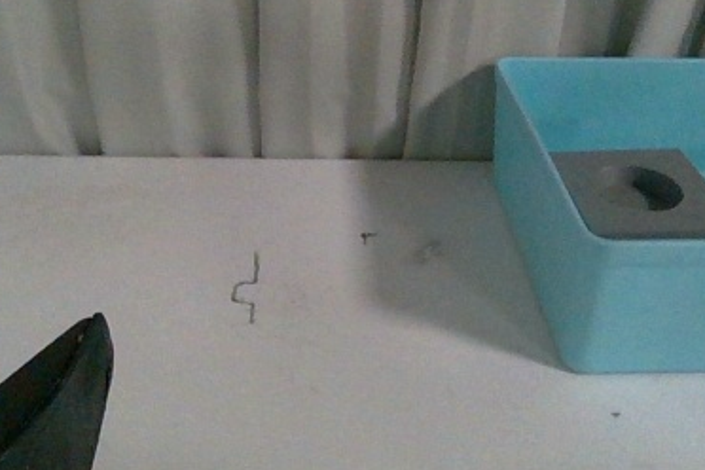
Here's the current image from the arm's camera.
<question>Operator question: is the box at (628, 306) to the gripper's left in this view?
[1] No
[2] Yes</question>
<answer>[1] No</answer>
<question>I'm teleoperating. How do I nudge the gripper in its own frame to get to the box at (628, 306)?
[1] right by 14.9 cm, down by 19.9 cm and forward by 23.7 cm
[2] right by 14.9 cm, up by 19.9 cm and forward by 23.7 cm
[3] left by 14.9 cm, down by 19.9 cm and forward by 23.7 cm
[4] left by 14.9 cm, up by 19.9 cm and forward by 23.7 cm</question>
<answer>[1] right by 14.9 cm, down by 19.9 cm and forward by 23.7 cm</answer>
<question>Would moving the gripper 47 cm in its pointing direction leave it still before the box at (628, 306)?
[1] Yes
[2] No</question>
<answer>[2] No</answer>
